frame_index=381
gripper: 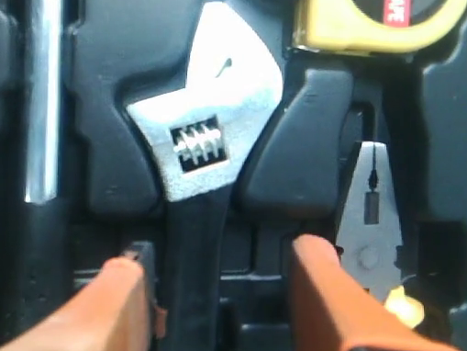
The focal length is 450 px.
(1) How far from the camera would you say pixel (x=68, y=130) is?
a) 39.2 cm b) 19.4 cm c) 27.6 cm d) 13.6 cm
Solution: d) 13.6 cm
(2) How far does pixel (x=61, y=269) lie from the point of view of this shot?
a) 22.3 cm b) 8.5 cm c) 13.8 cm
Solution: c) 13.8 cm
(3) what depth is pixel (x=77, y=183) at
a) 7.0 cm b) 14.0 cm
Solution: b) 14.0 cm
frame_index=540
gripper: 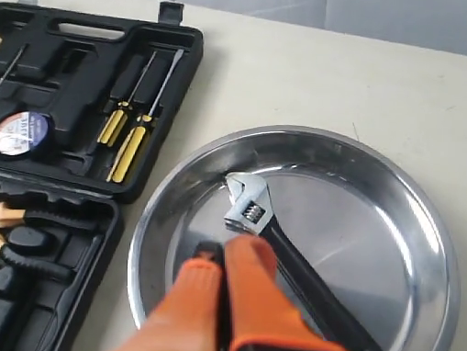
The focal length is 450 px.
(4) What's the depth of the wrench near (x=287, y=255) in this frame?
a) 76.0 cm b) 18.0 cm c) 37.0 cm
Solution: c) 37.0 cm
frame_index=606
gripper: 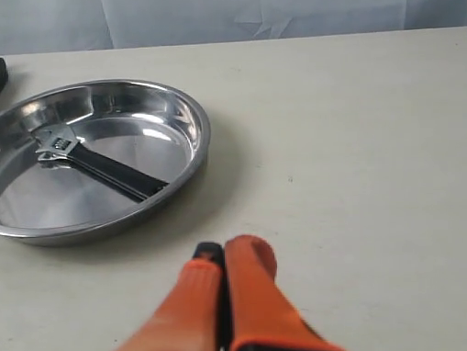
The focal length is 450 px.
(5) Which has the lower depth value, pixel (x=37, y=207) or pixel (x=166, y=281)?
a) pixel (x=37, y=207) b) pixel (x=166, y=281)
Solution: b) pixel (x=166, y=281)
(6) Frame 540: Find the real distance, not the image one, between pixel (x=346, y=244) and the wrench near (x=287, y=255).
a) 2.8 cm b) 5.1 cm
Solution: b) 5.1 cm
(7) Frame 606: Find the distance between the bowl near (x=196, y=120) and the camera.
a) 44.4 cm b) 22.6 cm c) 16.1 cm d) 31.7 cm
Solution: a) 44.4 cm
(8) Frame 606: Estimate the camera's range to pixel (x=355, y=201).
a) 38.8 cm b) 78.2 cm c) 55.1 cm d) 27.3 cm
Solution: a) 38.8 cm
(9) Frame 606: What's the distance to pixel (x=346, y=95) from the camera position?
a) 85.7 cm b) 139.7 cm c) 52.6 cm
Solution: c) 52.6 cm
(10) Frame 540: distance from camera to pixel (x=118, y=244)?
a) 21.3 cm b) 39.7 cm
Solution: b) 39.7 cm
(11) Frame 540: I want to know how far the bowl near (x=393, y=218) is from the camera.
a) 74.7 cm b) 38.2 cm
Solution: b) 38.2 cm
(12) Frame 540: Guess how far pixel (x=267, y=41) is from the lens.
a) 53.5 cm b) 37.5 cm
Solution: a) 53.5 cm
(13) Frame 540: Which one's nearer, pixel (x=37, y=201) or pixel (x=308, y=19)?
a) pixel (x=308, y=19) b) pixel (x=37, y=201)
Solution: b) pixel (x=37, y=201)
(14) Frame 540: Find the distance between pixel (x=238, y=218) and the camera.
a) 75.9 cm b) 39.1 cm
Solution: b) 39.1 cm
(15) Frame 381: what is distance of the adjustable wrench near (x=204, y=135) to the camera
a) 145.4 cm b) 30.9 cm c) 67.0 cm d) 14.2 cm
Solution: d) 14.2 cm
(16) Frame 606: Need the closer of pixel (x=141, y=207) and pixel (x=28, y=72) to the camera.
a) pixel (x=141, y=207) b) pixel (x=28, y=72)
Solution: a) pixel (x=141, y=207)
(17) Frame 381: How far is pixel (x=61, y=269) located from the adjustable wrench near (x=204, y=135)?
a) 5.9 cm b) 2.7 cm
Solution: a) 5.9 cm
